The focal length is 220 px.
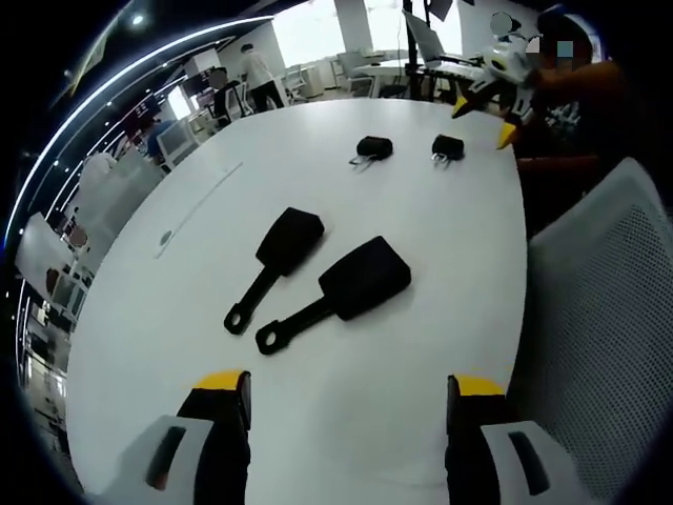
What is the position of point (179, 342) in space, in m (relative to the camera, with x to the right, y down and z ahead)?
(-0.216, 0.096, 0.214)

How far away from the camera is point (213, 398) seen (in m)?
0.069

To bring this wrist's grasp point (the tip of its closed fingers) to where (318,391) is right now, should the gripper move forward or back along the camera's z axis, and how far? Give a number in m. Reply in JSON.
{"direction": "forward", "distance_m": 0.051}

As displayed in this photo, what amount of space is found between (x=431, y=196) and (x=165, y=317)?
1.337ft

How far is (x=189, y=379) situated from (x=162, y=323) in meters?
0.111

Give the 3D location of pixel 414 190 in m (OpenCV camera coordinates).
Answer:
(0.088, -0.100, 0.270)

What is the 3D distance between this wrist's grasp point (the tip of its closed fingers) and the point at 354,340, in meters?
0.070

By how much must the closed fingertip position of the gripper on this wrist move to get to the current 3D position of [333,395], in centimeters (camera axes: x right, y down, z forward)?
(-1.5, 4.7, 4.8)

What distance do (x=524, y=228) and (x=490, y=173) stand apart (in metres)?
0.115

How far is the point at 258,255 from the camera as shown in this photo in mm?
232

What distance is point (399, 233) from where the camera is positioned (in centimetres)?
23.8

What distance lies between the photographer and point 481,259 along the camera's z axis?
0.662 feet

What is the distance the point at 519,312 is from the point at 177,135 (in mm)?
2429

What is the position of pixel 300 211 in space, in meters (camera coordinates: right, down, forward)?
(-0.054, -0.063, 0.243)

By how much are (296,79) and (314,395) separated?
174.47 inches

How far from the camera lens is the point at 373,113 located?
44.9 cm

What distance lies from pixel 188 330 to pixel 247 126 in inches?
28.12

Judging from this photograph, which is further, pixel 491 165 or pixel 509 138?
pixel 491 165

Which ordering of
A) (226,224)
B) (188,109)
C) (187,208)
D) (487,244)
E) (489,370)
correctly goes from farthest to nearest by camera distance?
(188,109) > (187,208) > (226,224) > (487,244) > (489,370)

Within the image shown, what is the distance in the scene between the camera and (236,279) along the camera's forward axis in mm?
247

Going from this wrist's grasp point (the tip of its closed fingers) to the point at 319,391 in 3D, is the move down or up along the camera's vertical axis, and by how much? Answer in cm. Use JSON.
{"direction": "down", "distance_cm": 4.6}

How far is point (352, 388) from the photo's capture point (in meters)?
0.164

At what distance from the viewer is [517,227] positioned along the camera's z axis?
21.1cm

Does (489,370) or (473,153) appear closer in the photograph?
(489,370)

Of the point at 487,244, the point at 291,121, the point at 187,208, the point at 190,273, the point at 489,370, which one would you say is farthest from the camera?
the point at 291,121

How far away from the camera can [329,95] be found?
2.987 meters
